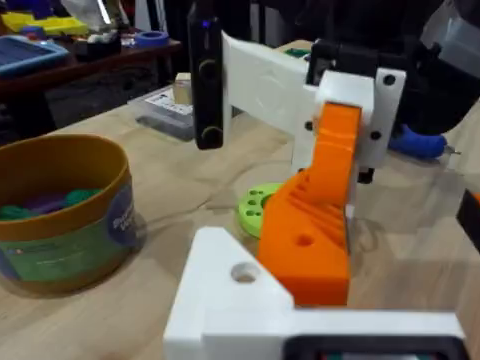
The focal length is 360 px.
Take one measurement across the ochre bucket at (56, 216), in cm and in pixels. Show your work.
Actual size ≈ 15.5 cm
Opposite edges: (44, 136), (63, 292)
Size in pixels = √((63 - 44)² + (292 - 136)²) = 157 px
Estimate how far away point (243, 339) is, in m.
0.065
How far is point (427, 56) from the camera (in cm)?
29.3
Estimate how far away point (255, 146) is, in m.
0.557
